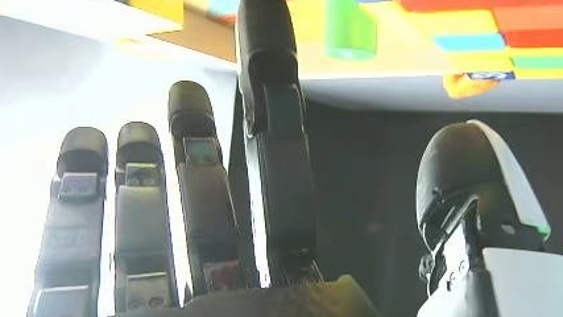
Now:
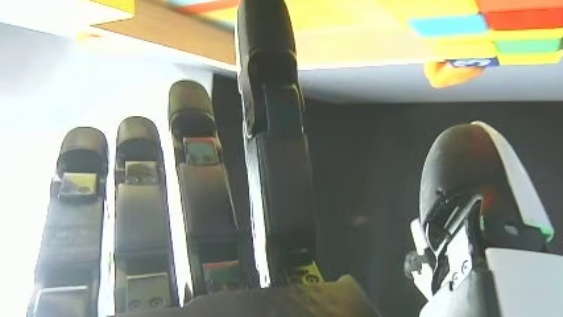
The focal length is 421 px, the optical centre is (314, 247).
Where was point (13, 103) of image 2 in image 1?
[49, 102]
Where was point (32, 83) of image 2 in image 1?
[67, 84]
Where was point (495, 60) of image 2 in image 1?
[511, 74]
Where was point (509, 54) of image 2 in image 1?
[525, 69]
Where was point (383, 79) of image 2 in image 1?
[400, 89]
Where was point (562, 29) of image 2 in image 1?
out of view
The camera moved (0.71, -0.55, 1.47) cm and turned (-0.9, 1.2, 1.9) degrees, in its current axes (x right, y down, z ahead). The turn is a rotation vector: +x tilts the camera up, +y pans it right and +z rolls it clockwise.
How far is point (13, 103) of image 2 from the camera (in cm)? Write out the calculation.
Same point in image 1: (49, 102)
Lens distortion: too large to triangulate
Depth ~ 36.9 cm
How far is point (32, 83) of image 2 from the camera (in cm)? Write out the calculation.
Same point in image 1: (67, 84)
Lens distortion: too large to triangulate
Depth ~ 37.5 cm
